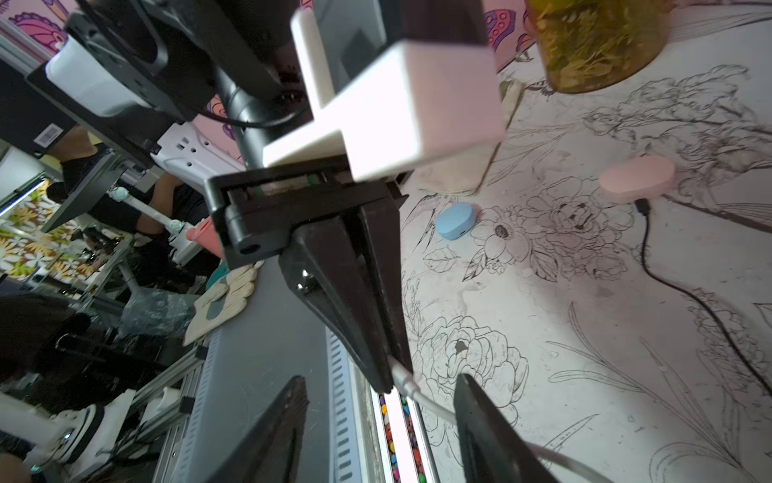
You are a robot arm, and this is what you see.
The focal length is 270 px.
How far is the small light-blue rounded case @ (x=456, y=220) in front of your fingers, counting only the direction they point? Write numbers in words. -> Three hundred two millimetres.
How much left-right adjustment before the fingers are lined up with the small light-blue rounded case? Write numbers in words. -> One hundred nine millimetres right.
